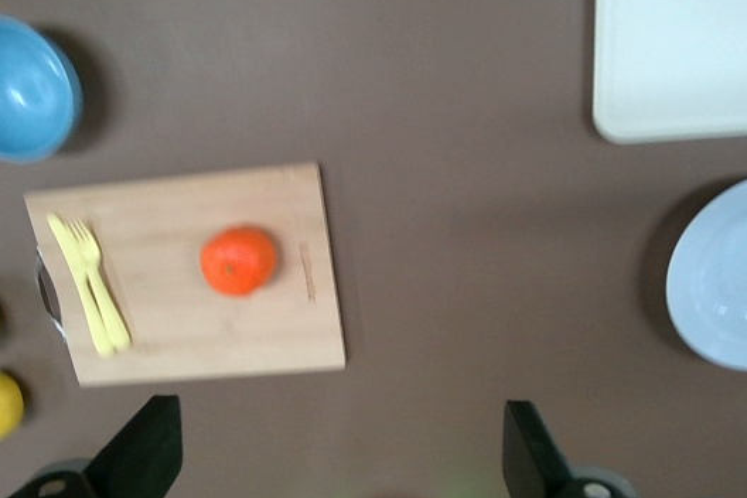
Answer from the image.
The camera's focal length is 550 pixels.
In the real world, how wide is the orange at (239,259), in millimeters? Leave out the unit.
76
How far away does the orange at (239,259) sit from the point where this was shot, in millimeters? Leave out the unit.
551
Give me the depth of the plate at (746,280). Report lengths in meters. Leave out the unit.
0.594
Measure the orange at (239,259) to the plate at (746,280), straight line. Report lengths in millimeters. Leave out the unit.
544
